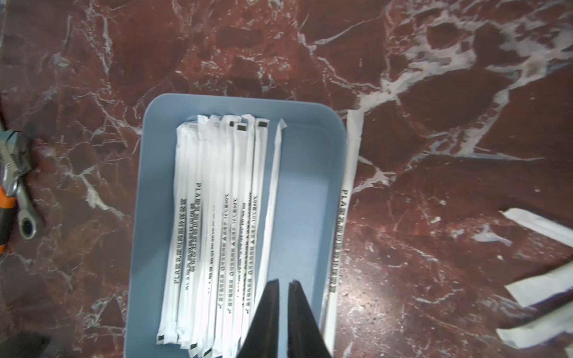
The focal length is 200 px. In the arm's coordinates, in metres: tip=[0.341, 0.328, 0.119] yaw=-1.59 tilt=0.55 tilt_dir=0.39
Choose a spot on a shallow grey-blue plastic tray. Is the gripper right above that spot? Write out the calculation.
Shallow grey-blue plastic tray: pixel (313, 134)
Going straight down, the gripper lands at: (307, 235)
Error right in the picture ≈ 0.006 m
Error up in the picture ≈ 0.092 m
Picture right, in the arm's axes = (cos(yaw), sin(yaw)) = (cos(-1.59), sin(-1.59)) = (-0.019, -1.000)
Picture up, in the arm's axes = (-sin(yaw), cos(yaw)) = (1.000, -0.019)
Move = error right × picture right + error up × picture up = 0.006 × (-0.019, -1.000) + 0.092 × (1.000, -0.019) = (0.092, -0.008) m
Goal = tip + move = (0.341, 0.328) + (0.092, -0.008) = (0.433, 0.320) m
Distance to move = √(0.092² + (-0.008)²) = 0.092 m
Lined up (within 0.02 m)? 0.092 ≥ 0.02, so no
